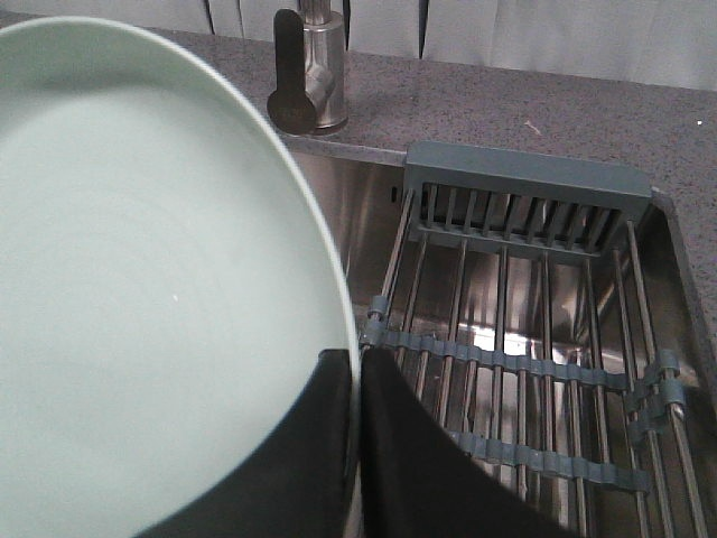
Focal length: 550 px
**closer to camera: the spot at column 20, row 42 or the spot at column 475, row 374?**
The spot at column 20, row 42.

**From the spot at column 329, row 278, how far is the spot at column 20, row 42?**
Approx. 8.9 centimeters.

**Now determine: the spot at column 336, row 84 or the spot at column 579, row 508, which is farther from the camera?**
The spot at column 336, row 84.

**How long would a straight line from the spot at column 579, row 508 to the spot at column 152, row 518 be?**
Approx. 28.1 centimeters.

